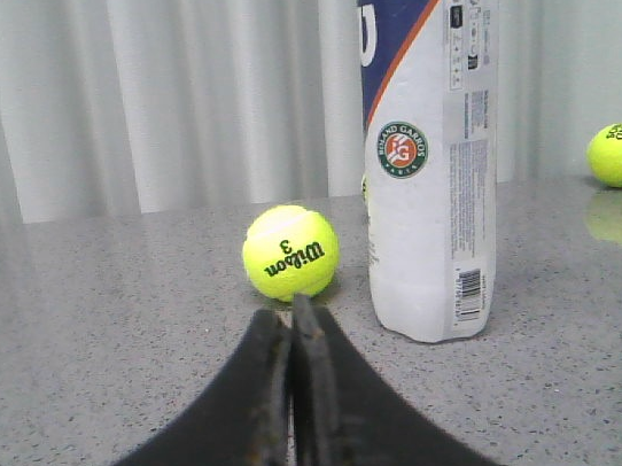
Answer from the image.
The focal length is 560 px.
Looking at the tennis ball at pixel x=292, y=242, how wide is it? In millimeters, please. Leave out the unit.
64
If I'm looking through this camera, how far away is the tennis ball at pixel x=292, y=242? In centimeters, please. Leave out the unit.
36.9
